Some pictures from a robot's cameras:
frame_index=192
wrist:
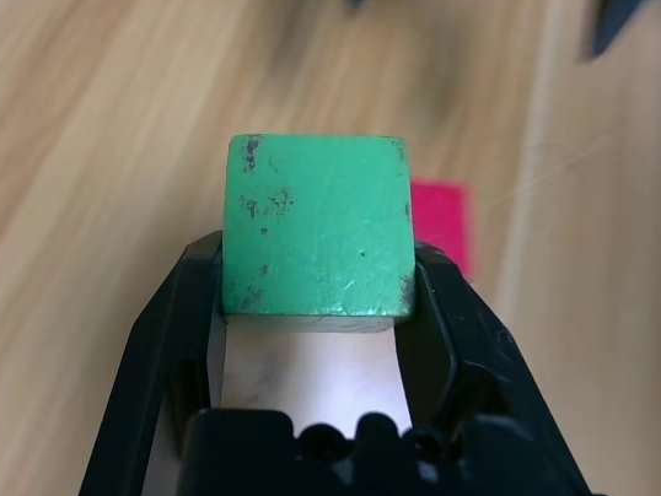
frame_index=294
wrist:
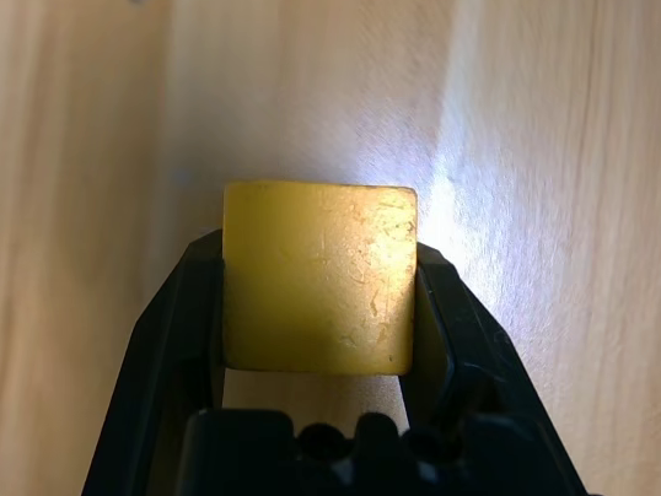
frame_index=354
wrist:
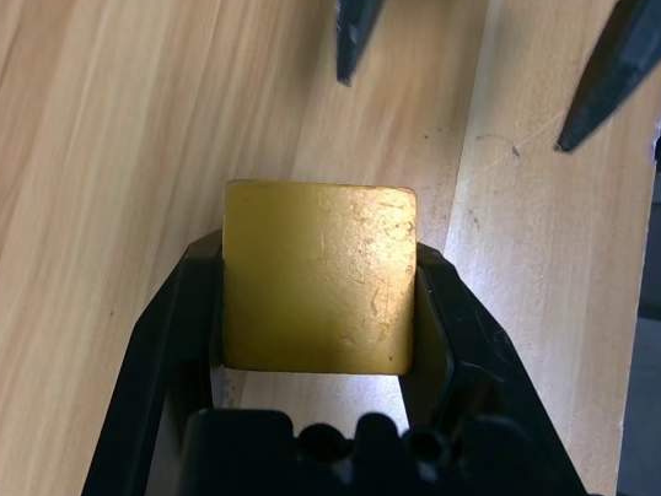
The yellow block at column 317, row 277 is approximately 1.5 in in width.
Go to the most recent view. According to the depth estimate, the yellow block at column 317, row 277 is 3.9 in from the camera.
